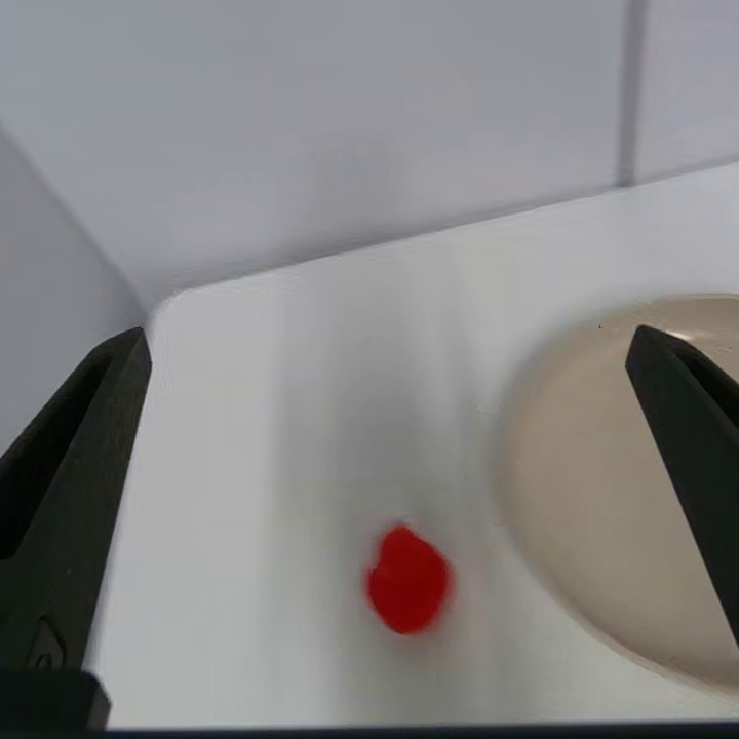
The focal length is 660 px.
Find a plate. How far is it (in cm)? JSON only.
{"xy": [606, 513], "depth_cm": 34.9}
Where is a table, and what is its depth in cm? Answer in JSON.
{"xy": [296, 412], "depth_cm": 44.9}
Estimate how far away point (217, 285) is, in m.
0.542
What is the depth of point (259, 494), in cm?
41.9
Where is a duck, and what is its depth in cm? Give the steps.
Position in the image: (409, 581)
Opposite edges: (373, 556), (443, 614)
Apparent span = sqrt((443 - 373)^2 + (614 - 556)^2) = 91 px
Actual span ≈ 4.6 cm
Distance from the camera = focal length * actual span / apparent span = 660 * 4.6 / 91 = 33.4 cm
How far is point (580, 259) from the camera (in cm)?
45.6
